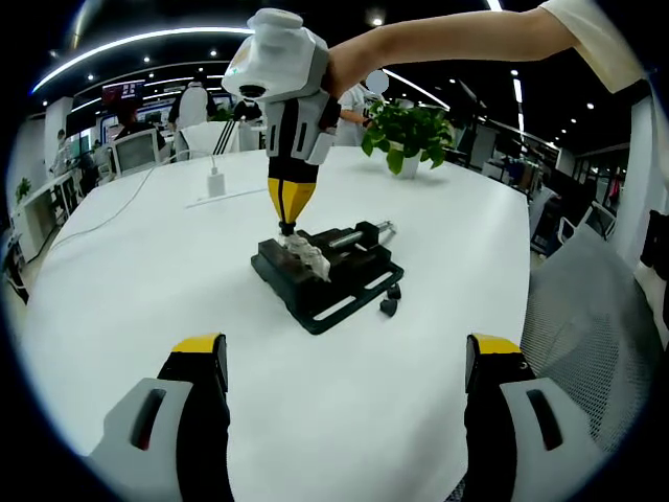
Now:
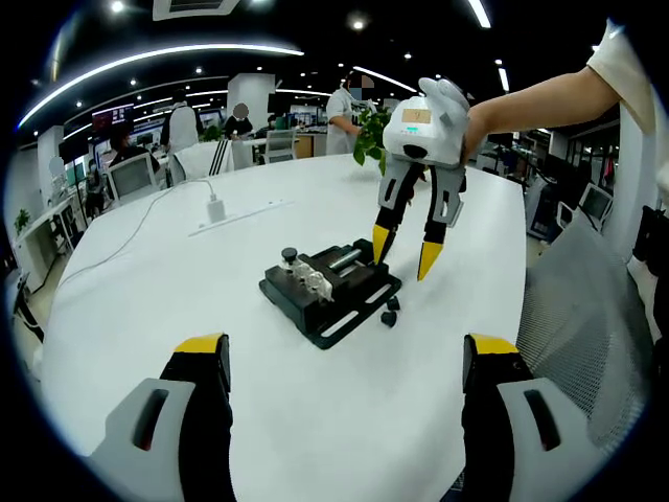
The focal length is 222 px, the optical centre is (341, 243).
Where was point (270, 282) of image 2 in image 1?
[263, 256]
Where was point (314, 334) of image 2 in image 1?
[305, 316]
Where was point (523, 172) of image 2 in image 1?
[528, 184]
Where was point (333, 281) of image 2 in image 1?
[332, 259]
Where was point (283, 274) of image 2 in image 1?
[278, 248]
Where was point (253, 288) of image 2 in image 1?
[244, 262]
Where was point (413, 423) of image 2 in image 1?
[408, 423]
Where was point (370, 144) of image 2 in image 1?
[379, 136]
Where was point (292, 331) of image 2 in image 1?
[282, 311]
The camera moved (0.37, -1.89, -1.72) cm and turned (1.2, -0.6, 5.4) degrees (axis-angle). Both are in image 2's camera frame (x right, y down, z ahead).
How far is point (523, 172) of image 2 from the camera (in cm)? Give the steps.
Same point in image 1: (528, 184)
Lens distortion: too large to triangulate
Estimated depth ≈ 343.5 cm
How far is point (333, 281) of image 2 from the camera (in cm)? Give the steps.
Same point in image 1: (332, 259)
Lens distortion: small
With the camera's turn undone = (332, 259) rotated by (-1.2, 0.6, -5.4) degrees = (336, 264)
Parallax in y = 264 - 281 = -17 px
Pixels from centre = 264 - 243 = 21 px
Depth = (focal length · move down - pixels from centre · move ahead) / parallax = (222 · (-1.89) - 21 · (-1.72)) / (-17) = (-419.58 - (-36.12)) / (-17) = -383.46 / (-17) = 22.6 cm
